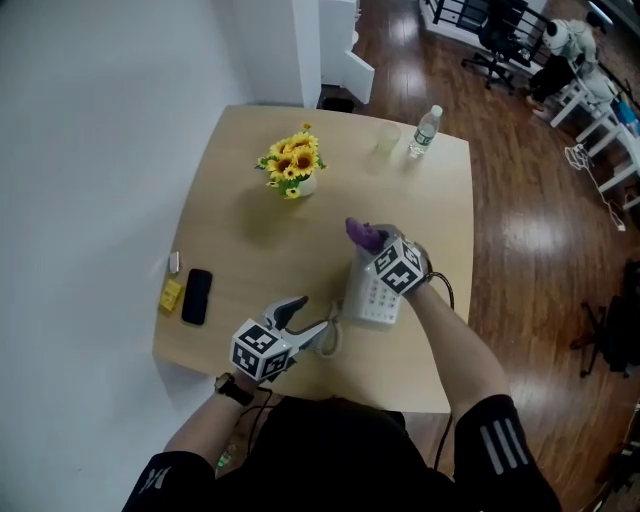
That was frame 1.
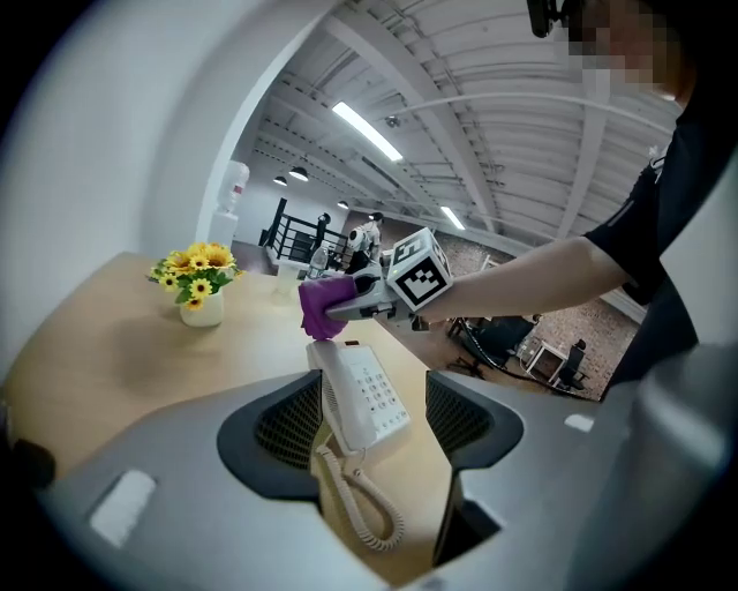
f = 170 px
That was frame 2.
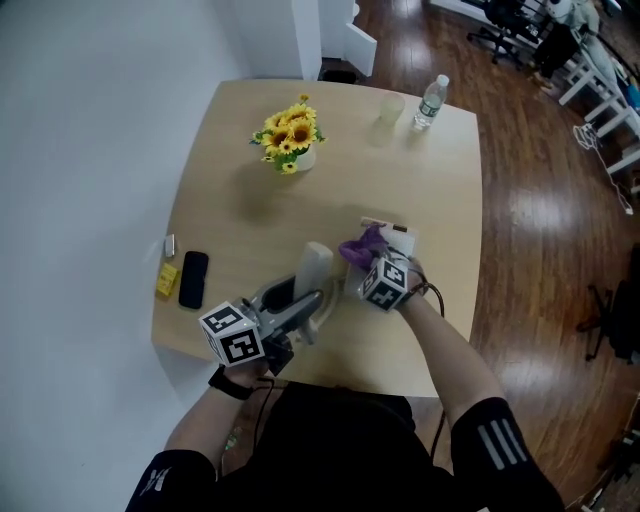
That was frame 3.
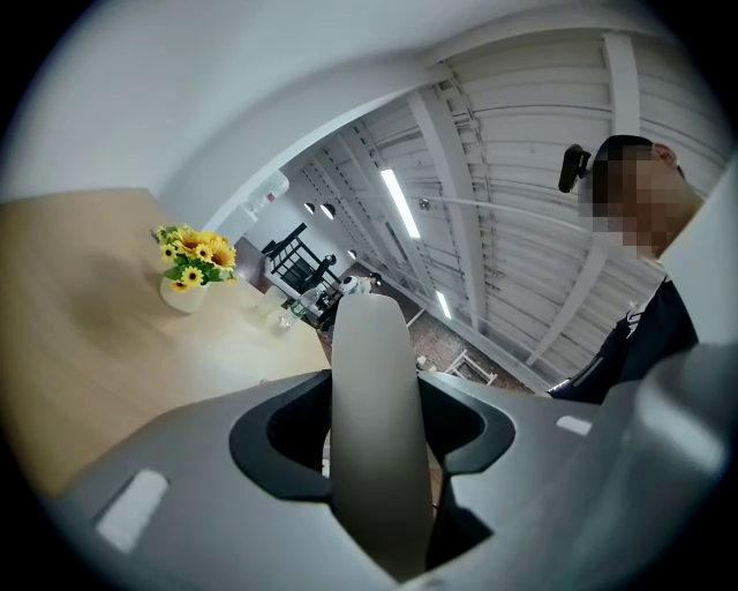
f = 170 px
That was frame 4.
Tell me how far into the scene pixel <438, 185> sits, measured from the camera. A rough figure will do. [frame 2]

That's 3.5 m.

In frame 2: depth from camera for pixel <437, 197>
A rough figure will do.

I'd say 4.2 m.

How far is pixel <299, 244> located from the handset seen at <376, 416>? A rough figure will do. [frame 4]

Close to 3.6 m.

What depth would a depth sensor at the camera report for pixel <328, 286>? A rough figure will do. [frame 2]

Approximately 0.3 m.

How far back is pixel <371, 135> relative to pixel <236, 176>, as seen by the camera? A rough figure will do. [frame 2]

Close to 0.7 m.

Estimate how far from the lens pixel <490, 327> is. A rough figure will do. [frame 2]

I'd say 2.2 m.

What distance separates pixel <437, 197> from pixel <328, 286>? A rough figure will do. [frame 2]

Around 5.0 m.

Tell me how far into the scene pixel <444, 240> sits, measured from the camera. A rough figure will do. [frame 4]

Maybe 3.2 m.

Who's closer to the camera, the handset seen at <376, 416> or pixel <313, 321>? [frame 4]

Going with the handset seen at <376, 416>.

